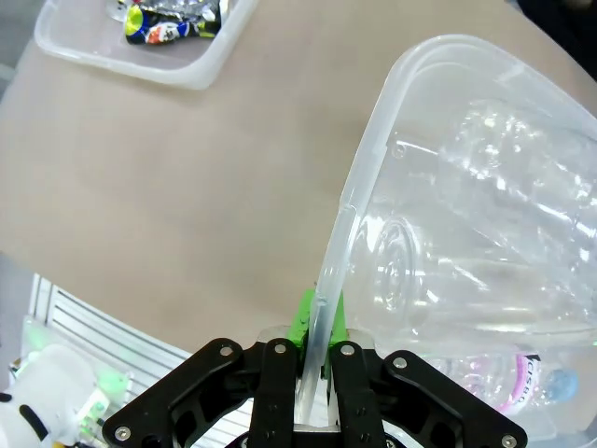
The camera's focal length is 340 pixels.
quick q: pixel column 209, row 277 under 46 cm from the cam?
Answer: Yes.
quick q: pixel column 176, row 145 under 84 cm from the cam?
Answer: Yes.
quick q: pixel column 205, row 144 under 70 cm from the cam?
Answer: Yes.
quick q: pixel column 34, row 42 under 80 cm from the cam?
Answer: Yes.
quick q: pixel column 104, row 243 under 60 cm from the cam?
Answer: Yes.
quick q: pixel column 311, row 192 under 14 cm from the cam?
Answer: No.
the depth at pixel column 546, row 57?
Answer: 35 cm.
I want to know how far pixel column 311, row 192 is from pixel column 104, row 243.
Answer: 24 cm.
